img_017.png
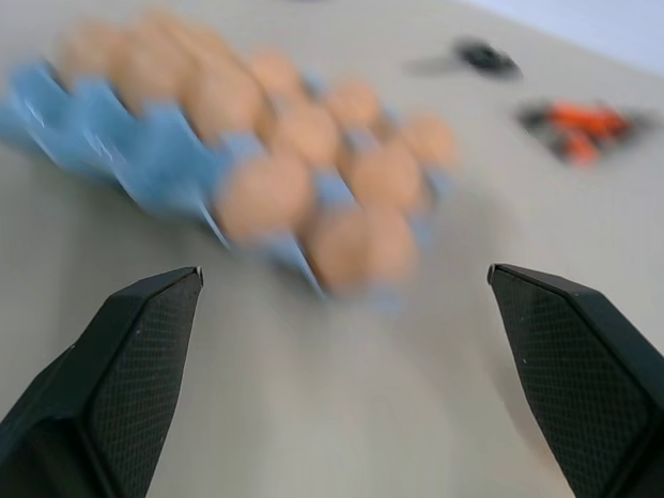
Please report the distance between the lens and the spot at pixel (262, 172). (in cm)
Approx. 18.1 centimeters.
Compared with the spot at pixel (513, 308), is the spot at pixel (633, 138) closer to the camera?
No.
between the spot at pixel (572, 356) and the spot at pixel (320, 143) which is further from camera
The spot at pixel (320, 143).
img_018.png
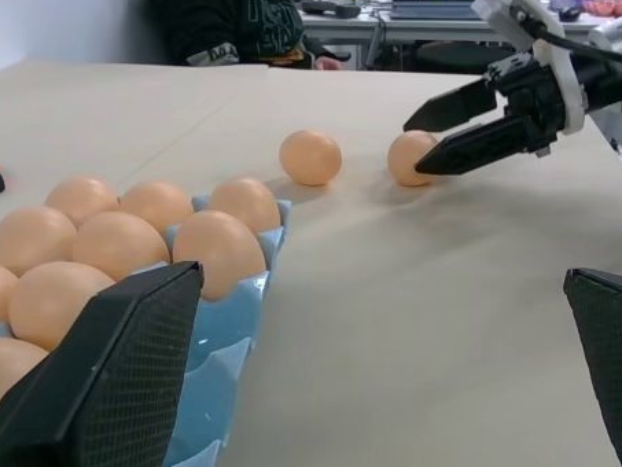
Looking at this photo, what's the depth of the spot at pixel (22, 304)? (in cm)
Approx. 20.3 centimeters.
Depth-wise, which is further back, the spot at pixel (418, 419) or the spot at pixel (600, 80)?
The spot at pixel (600, 80).
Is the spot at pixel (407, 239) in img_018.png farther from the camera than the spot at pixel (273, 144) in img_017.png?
Yes.
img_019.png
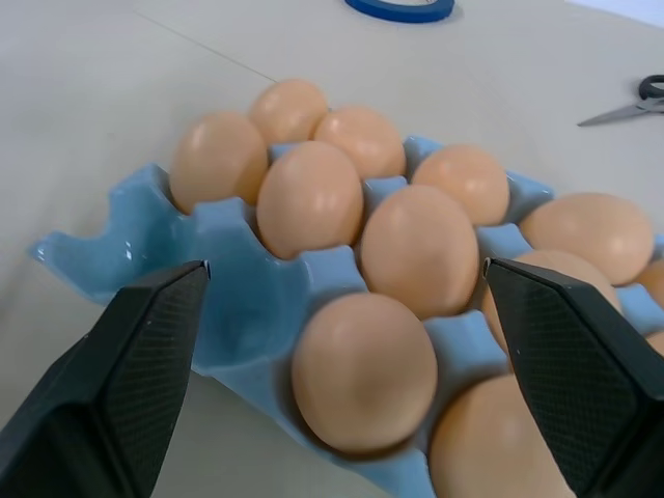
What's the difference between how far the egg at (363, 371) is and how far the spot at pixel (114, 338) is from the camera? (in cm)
Approx. 4.0 centimeters.
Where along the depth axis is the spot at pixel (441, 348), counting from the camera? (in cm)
Approx. 11.9 centimeters.
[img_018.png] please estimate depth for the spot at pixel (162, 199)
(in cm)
Approx. 29.4 centimeters.
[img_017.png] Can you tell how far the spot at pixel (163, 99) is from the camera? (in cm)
Approx. 20.5 centimeters.
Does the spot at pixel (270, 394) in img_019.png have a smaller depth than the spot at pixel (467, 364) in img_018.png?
Yes.
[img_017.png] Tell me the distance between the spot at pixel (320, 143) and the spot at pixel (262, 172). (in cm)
Approx. 3.8 centimeters.
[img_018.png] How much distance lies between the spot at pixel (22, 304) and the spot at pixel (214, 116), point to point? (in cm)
Approx. 42.8 centimeters.
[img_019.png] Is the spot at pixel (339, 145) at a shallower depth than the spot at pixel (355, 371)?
No.
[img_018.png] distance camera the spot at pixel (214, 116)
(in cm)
Approx. 60.2 centimeters.
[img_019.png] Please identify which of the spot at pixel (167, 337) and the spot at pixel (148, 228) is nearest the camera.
The spot at pixel (167, 337).
